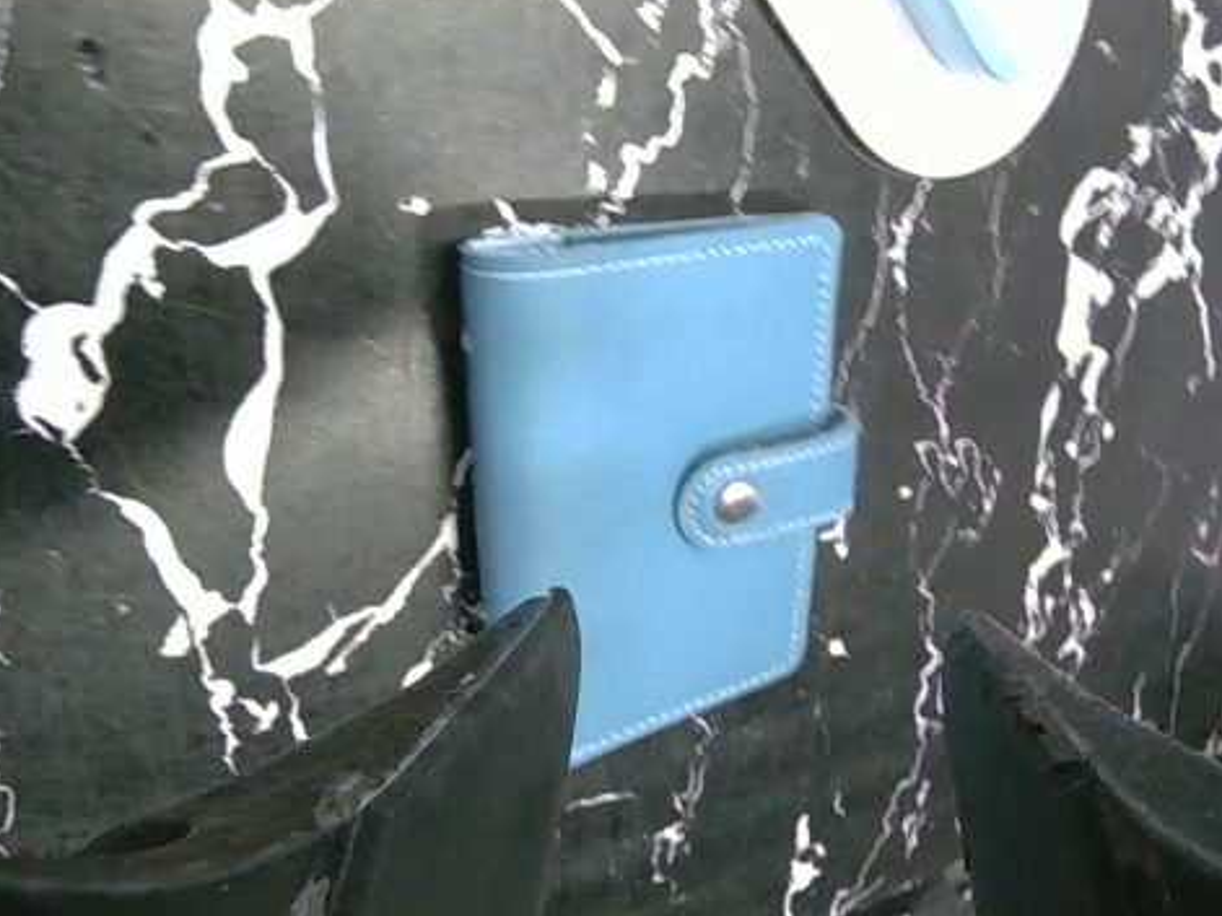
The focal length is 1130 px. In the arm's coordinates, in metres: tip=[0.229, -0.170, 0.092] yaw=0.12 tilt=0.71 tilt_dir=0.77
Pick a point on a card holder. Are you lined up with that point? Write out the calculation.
Card holder: at (662, 432)
Going straight down, the gripper lands at: (553, 444)
Gap right in the picture ≈ 0.021 m
Gap up in the picture ≈ -0.004 m
Picture right, in the arm's axes = (cos(yaw), sin(yaw)) = (cos(0.12), sin(0.12)) = (0.993, 0.120)
Picture up, in the arm's axes = (-sin(yaw), cos(yaw)) = (-0.120, 0.993)
Move = gap right * picture right + gap up * picture up = 0.021 * (0.993, 0.120) + (-0.004) * (-0.120, 0.993) = (0.021, -0.001) m
Target = tip + move = (0.229, -0.170) + (0.021, -0.001) = (0.250, -0.171) m
Length of the move = sqrt(0.021^2 + (-0.001)^2) = 0.021 m
Lined up (within 0.02 m)? 0.021 >= 0.02, so no
